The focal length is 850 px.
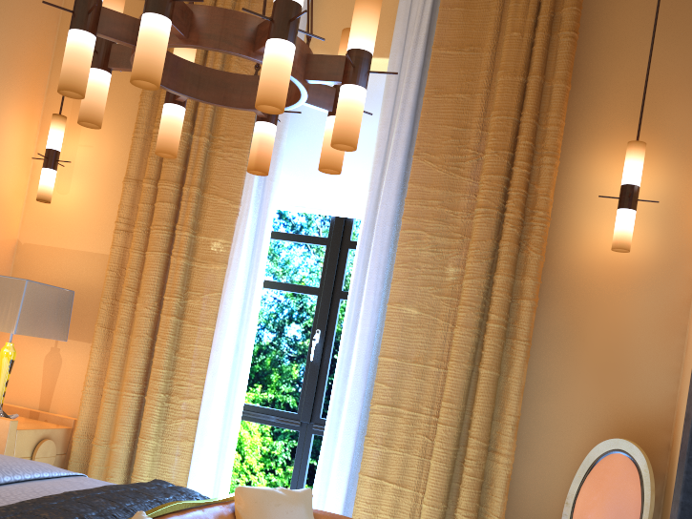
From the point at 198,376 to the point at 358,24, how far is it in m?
2.47

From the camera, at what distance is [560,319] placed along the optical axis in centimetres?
437

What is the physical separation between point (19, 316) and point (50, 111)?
1.59 meters

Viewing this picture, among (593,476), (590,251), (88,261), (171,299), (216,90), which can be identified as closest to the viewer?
(216,90)

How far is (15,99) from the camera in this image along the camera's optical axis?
5.10 meters

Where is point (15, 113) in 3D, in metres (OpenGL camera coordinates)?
(-2.01, 0.89, -5.11)

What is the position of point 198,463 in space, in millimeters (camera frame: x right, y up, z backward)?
(-809, -1115, -4533)

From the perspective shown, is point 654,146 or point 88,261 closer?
point 654,146

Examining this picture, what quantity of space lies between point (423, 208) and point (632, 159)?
1032 mm

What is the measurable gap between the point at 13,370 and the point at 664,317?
12.3 feet

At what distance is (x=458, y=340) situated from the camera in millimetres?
4256

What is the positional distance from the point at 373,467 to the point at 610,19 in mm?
2627

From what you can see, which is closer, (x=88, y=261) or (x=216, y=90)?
(x=216, y=90)

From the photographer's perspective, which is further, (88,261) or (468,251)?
(88,261)

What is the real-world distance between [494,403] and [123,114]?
282cm

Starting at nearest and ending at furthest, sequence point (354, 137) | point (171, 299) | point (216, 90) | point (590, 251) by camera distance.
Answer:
point (354, 137) < point (216, 90) < point (590, 251) < point (171, 299)

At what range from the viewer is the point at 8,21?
16.3 feet

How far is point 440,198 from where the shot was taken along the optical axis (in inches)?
176

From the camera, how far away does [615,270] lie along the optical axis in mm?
4354

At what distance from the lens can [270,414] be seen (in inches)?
193

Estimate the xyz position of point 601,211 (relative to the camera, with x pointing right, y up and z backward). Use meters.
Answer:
(1.30, 0.24, -4.42)

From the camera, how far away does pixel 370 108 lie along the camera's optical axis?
5.05m

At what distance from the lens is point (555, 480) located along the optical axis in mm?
4241
